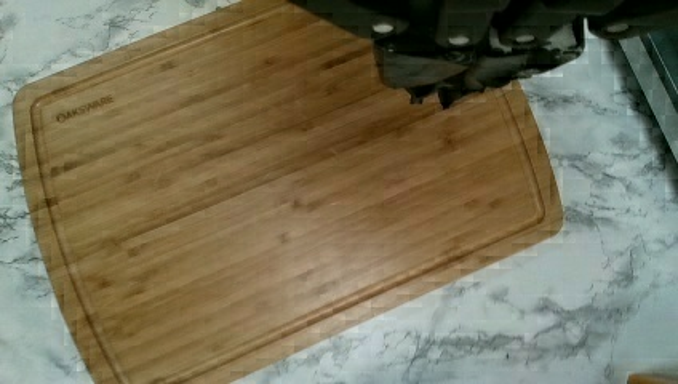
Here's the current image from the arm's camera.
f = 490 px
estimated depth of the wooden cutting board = 0.414 m.
